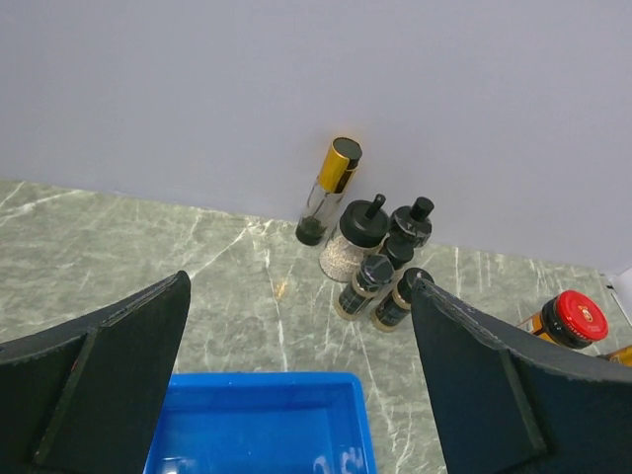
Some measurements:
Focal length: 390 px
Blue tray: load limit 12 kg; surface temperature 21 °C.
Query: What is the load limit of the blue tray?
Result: The blue tray's load limit is 12 kg.
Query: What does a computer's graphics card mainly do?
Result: Renders images for the display
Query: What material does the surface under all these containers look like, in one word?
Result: Marble
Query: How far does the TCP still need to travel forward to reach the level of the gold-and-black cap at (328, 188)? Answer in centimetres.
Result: 28.5 centimeters.
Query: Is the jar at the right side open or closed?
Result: Closed, with its lid on
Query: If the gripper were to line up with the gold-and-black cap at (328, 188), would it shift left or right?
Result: Right.
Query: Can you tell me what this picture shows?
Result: A gripper's two dark fingers reach over a marble-patterned counter with a blue tray, a group of jars and bottles with dark lids, a tall bottle and a red-lidded jar against a plain pale wall.
